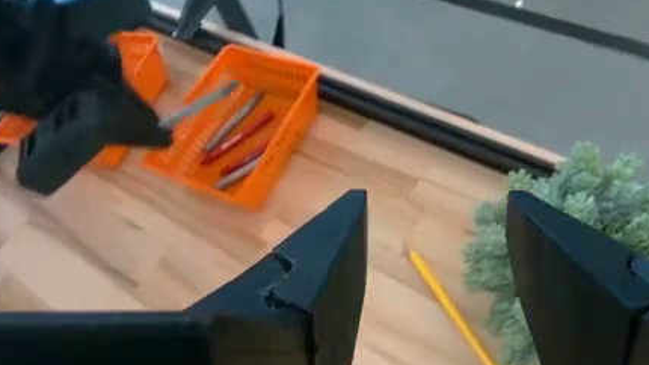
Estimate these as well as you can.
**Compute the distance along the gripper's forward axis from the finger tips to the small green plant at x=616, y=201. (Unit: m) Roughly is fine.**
0.15 meters

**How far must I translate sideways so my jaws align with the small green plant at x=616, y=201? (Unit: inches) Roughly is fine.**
right: 5 inches

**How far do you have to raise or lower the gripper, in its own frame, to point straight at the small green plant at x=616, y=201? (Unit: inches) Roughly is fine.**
down: 3 inches

